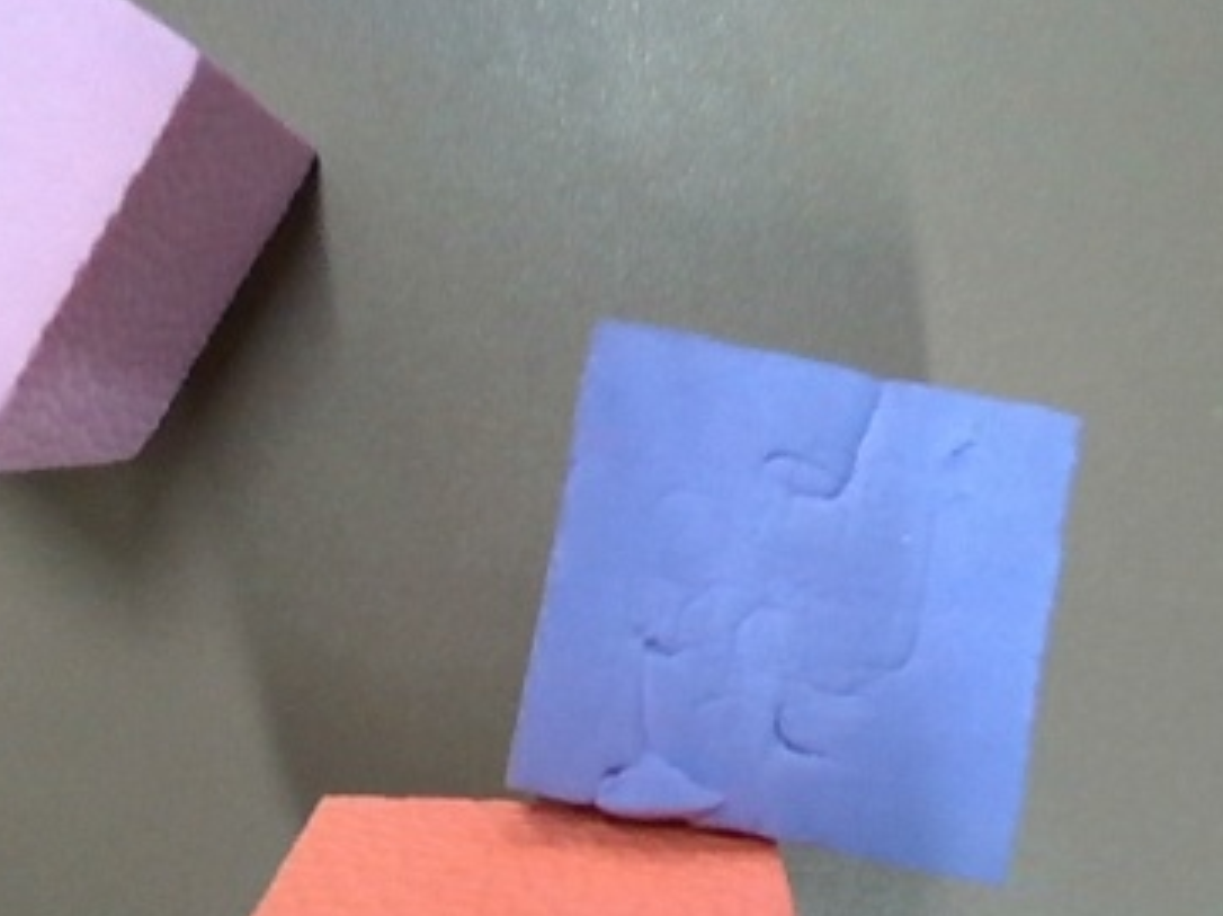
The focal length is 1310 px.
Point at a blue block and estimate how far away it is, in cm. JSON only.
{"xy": [792, 630], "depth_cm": 15.7}
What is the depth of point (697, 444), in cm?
15.5
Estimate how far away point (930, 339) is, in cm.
21.6
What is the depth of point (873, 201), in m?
0.213
